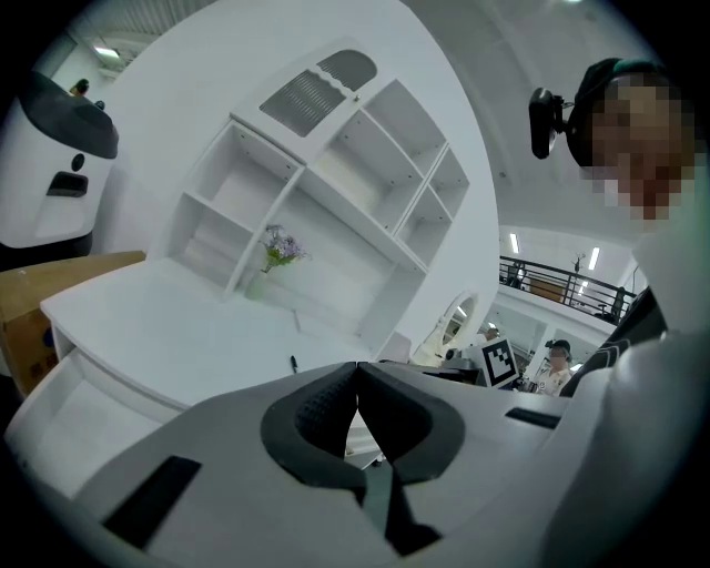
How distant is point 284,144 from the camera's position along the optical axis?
39.7 centimetres

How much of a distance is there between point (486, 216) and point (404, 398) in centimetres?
203.7

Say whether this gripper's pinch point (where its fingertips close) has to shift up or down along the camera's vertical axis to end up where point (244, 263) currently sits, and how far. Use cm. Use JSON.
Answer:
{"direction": "up", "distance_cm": 11.8}

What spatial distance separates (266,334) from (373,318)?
619 mm

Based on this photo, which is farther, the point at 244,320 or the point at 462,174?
the point at 462,174

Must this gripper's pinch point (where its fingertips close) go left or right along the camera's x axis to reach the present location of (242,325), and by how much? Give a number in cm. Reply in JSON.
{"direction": "left", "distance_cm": 34.8}

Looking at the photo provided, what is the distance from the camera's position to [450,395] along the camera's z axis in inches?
2.21

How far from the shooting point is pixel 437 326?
1451 mm

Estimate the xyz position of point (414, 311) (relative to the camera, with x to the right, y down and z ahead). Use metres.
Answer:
(0.444, 0.214, 1.220)

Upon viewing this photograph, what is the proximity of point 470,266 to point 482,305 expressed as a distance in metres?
0.75

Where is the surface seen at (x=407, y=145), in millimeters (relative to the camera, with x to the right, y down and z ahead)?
(311, -822, 813)

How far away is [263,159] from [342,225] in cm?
45.8

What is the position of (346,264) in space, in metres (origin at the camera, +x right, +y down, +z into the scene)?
(-0.048, -0.098, 0.884)

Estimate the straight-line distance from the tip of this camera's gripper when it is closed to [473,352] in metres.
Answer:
0.18

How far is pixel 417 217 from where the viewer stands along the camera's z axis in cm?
98.7

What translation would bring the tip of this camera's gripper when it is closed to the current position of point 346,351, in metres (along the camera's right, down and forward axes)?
(-0.049, 0.253, 0.608)

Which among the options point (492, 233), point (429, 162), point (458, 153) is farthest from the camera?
point (492, 233)

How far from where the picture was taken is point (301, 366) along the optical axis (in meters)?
0.44

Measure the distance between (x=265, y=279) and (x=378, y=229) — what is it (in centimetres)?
49.8

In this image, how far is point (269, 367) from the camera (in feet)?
1.17

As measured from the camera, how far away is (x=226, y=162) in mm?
453

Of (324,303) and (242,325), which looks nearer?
(242,325)

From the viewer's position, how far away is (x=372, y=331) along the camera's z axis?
930mm

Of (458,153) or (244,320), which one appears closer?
(244,320)

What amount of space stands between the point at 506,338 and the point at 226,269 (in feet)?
2.97

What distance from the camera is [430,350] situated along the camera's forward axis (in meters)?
1.46

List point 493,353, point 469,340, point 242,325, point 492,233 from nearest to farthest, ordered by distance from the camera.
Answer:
point 493,353, point 242,325, point 492,233, point 469,340
